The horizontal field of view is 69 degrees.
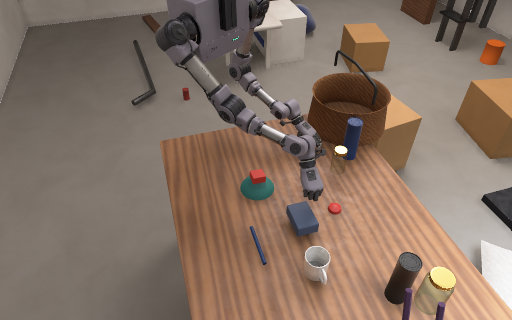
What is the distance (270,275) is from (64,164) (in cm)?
229.2

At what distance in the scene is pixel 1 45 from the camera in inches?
157.31

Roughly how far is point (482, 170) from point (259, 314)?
8.003 feet

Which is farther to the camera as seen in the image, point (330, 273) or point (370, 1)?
point (370, 1)

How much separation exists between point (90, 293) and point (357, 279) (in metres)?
1.59

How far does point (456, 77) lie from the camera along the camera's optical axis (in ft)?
13.05

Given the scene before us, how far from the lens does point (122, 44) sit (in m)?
4.62

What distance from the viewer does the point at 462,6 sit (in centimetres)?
525.8

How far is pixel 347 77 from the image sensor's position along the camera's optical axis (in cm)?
209.8

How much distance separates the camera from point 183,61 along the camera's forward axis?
139.3cm

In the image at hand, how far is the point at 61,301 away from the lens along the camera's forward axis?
84.26 inches

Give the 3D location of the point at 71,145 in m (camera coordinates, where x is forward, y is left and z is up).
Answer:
(3.176, 1.558, 0.122)

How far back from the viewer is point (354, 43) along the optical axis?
152.86 inches

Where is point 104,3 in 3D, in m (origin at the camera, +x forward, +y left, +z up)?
(5.130, 2.066, 2.134)

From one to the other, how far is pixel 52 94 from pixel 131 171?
1553 mm

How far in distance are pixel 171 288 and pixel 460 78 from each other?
3.57m

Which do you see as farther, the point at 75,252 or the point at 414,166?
the point at 414,166

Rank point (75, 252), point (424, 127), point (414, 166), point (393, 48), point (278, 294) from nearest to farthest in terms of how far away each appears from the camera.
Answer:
point (278, 294) → point (75, 252) → point (414, 166) → point (424, 127) → point (393, 48)

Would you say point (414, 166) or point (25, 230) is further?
point (414, 166)

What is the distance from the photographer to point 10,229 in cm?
252.2

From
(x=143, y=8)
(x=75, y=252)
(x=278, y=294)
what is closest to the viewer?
(x=278, y=294)

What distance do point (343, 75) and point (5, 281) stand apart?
7.587 ft

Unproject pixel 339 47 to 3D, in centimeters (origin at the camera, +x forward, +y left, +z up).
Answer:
(452.3, -100.4, 135.3)
